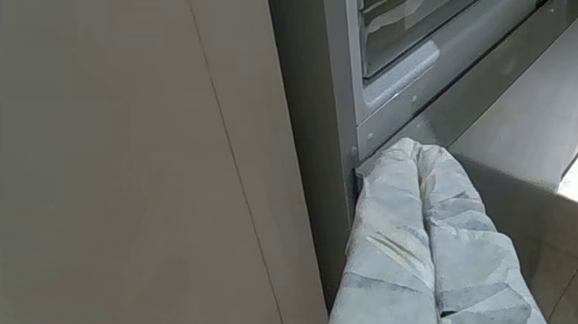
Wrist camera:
Depth comparison of pixel column 77, row 222 and pixel column 252, row 273: the farther is pixel column 252, row 273.
In camera coordinates, pixel column 30, row 15 has a depth of 34.4 cm.
Of pixel column 299, row 206 and pixel column 563, row 323, the shallower in depth is pixel column 299, row 206.
The range from the camera to pixel column 266, row 204 is 55.8 cm.
From the lens, pixel column 25, row 167 is about 37.3 cm away.
